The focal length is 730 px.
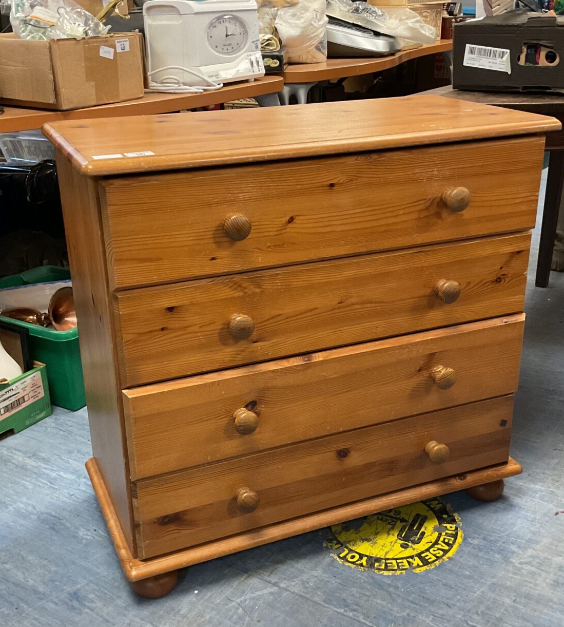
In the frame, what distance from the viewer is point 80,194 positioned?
1055 mm

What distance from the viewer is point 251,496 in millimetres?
1172

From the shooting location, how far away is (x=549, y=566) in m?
1.26

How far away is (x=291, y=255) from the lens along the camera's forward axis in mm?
1078

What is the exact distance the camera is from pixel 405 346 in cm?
121

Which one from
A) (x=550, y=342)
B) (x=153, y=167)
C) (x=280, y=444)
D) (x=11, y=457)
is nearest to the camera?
(x=153, y=167)

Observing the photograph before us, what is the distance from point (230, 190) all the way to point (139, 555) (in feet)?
1.95

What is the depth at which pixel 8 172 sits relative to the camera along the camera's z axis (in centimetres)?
244

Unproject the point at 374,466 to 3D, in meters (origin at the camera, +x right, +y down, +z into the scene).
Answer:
(0.16, 0.27, 1.29)

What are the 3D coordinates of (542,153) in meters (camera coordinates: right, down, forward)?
(0.44, -0.27, 1.23)

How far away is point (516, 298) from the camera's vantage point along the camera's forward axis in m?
1.29

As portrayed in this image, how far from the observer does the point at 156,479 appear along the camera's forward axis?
44.1 inches

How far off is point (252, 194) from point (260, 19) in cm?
150

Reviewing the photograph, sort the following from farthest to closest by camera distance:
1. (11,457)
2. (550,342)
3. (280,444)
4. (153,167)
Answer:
(550,342) → (11,457) → (280,444) → (153,167)

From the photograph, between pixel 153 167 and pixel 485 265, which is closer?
pixel 153 167

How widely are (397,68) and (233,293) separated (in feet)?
11.0

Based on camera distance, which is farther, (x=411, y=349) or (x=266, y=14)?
(x=266, y=14)

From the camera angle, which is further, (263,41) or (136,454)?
(263,41)

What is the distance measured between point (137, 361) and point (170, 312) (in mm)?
83

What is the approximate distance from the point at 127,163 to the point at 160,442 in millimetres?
415

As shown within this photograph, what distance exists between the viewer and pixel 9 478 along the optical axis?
151cm

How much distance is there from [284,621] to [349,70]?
5.68 ft

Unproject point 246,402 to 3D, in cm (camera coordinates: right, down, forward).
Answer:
(-6, 14, 113)
